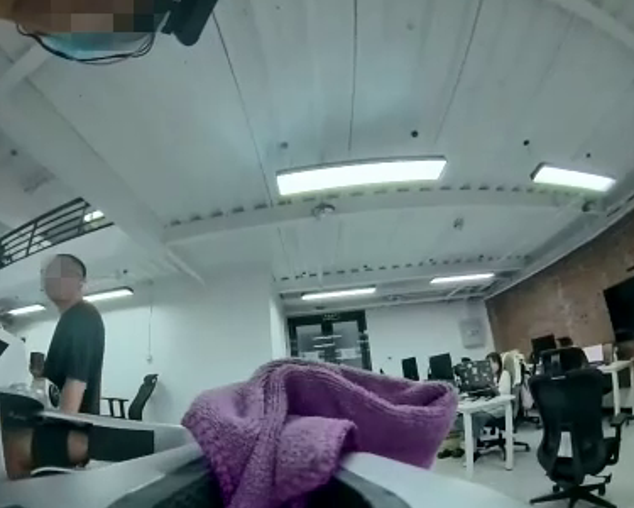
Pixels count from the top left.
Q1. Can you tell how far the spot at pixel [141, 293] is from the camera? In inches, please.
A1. Roughly 134.6 inches.

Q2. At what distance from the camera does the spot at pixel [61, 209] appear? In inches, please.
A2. Roughly 111.2 inches.

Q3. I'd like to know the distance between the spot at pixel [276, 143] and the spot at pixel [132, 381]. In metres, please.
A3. Roughly 3.694 metres.

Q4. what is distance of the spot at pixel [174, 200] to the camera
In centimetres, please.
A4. Roughly 219.1 centimetres.

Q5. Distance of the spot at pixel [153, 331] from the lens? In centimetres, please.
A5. Roughly 316.9 centimetres.

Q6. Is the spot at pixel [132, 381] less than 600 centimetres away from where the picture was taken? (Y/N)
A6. Y.

